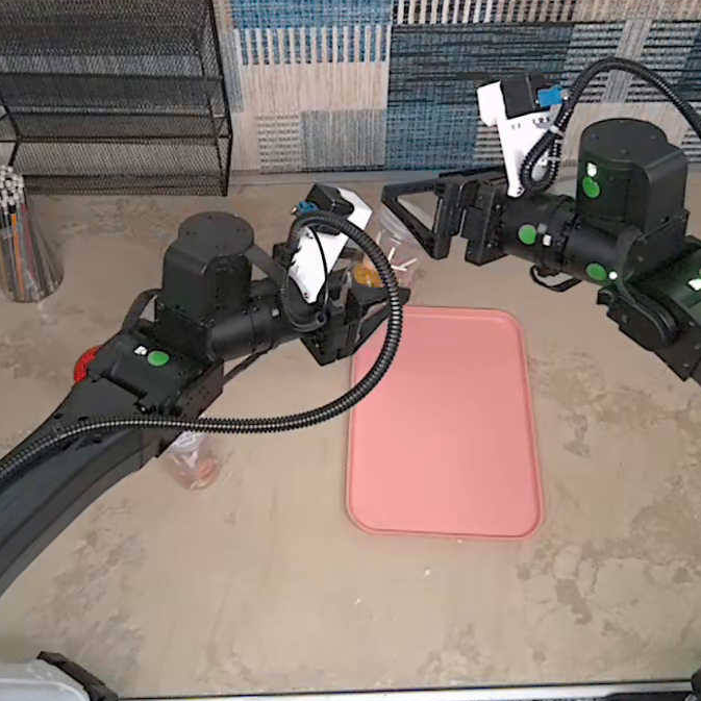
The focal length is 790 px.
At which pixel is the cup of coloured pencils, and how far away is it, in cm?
(31, 267), 104.7 cm
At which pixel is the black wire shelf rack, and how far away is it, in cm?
(67, 75), 111.8 cm
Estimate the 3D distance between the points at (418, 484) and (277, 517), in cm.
16.5
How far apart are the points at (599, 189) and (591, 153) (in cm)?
2.6
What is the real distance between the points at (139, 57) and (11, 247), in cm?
31.8
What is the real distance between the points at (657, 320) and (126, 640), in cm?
63.2
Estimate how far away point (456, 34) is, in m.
1.091
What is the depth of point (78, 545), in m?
0.882
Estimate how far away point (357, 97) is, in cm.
116.7
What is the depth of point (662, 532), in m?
0.884
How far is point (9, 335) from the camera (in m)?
1.059
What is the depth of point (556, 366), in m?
1.023
